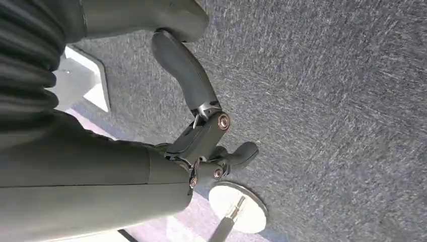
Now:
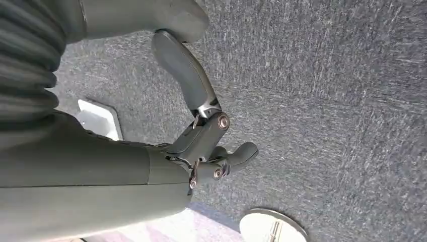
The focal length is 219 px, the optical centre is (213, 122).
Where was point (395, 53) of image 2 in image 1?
[380, 65]
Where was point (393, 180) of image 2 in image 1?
[349, 178]
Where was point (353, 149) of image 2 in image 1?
[322, 145]
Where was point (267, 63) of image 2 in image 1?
[261, 49]
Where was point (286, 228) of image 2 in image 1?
[250, 202]
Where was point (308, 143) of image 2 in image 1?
[284, 132]
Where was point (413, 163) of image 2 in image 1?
[370, 166]
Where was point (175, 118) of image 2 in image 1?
[163, 84]
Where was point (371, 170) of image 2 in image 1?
[334, 166]
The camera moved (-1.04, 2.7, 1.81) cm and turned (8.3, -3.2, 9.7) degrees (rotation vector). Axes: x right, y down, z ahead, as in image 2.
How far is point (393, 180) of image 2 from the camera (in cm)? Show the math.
Match in image 1: (349, 178)
Lens distortion: small
With the camera's turn undone = (349, 178) rotated by (-8.3, 3.2, -9.7) degrees = (384, 189)
Shift in x = 384 - 393 = -9 px, too small to triangulate
Depth ≈ 61.4 cm
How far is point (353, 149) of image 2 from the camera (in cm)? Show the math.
Match in image 1: (322, 145)
Lens distortion: small
With the camera's turn undone = (322, 145) rotated by (-8.3, 3.2, -9.7) degrees = (345, 158)
Shift in y = 158 - 149 = 9 px, too small to triangulate
Depth ≈ 62.6 cm
